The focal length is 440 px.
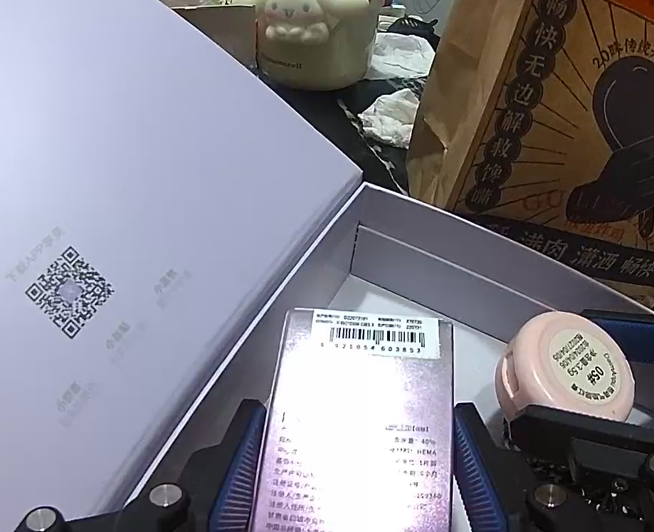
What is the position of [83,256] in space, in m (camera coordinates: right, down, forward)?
(-0.067, -0.004, 0.106)

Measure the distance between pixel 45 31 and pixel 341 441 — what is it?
0.573 ft

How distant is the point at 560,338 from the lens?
0.125m

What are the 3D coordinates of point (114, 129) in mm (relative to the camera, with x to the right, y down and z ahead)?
(-68, -45, 125)

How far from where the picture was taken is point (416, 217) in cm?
17.2

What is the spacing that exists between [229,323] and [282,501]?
0.168 feet

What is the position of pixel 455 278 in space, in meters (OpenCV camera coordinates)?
(0.055, 0.005, 0.182)

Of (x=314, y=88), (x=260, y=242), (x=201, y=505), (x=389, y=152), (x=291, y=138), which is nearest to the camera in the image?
(x=201, y=505)

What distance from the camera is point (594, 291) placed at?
0.151 metres

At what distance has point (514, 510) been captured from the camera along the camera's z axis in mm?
68

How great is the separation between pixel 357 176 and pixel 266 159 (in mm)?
39

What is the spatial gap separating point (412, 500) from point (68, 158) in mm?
135

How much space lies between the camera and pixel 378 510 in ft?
0.302

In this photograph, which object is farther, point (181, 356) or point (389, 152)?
point (389, 152)

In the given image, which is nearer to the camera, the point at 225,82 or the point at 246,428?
the point at 246,428

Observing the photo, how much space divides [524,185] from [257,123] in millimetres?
107

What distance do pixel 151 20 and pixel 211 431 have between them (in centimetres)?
15.7

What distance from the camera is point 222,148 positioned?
0.143 meters

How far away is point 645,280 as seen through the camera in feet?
0.632

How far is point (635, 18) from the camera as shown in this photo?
104 millimetres

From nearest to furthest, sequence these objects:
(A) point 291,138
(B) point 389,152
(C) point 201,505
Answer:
1. (C) point 201,505
2. (A) point 291,138
3. (B) point 389,152

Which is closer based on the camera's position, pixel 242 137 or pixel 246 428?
pixel 246 428

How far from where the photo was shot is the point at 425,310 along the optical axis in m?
0.200
